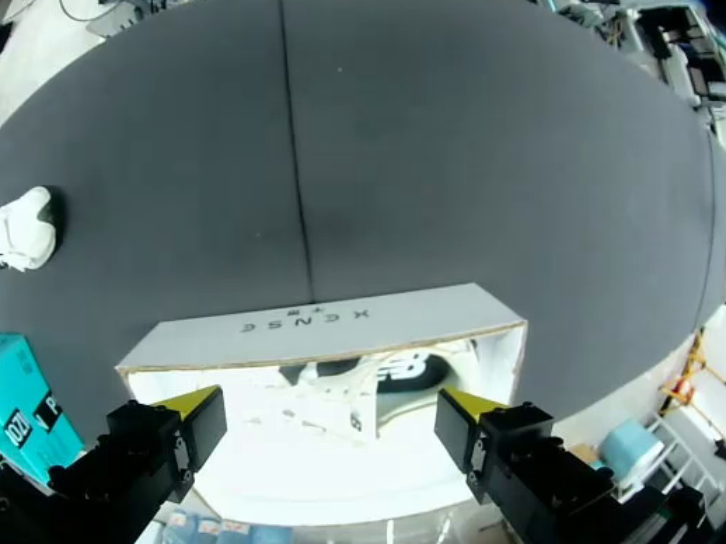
Input: Find the distance between the spot at 394,272 and the camera. [centimeters] Digits only.
Output: 30.5
Input: Depth of the spot at 174,390 from the viewer in centimeters? Digits only.
Output: 28.4
Input: What is the depth value of the spot at 412,274 in centimeters? Digits only.
Output: 30.7
